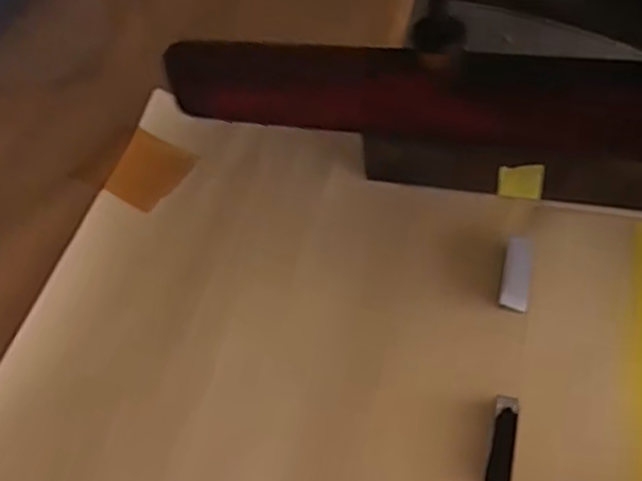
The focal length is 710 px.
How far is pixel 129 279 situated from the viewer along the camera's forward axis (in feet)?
1.153

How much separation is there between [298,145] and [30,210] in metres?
0.153

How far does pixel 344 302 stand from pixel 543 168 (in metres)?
0.117

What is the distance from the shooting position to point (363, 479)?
0.267 m

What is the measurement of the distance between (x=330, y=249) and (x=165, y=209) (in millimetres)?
97

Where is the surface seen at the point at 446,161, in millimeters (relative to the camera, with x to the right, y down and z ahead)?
(63, -40, 354)

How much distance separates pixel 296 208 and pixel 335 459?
0.481ft

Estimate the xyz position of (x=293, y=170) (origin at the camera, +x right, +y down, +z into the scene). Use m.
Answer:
(-0.015, -0.039, 0.394)

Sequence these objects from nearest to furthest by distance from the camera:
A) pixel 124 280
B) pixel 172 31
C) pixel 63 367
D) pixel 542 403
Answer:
1. pixel 542 403
2. pixel 63 367
3. pixel 124 280
4. pixel 172 31

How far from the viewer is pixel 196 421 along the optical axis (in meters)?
0.293

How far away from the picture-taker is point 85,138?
0.452m

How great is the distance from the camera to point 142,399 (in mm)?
304

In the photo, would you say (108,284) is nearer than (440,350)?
No

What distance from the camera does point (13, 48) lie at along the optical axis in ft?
1.663

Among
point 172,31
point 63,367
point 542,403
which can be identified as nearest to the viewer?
point 542,403

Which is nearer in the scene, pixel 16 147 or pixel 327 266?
pixel 327 266

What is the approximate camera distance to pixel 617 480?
0.262 metres

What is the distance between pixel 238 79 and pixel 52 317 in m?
0.144

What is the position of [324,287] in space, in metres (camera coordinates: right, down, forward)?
(0.002, 0.023, 0.335)

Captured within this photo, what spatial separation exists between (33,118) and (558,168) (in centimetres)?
32.4

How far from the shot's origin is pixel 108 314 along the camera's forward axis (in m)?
0.337

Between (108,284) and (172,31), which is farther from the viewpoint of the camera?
(172,31)

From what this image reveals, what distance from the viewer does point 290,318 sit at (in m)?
0.322
